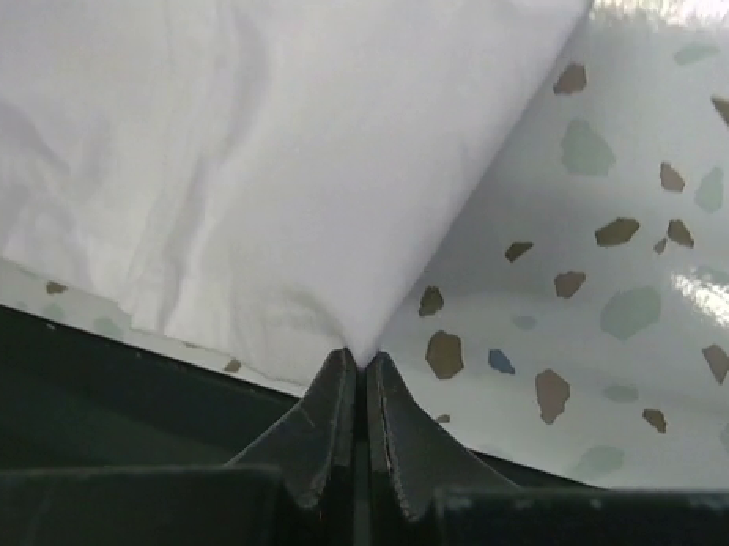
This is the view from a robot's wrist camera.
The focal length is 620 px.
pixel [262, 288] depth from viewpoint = 230 millimeters
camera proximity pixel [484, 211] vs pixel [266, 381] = pixel [484, 211]
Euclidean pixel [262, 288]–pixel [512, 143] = 102 millimeters
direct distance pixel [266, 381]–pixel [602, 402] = 131 millimeters
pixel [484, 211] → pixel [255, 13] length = 104 millimeters
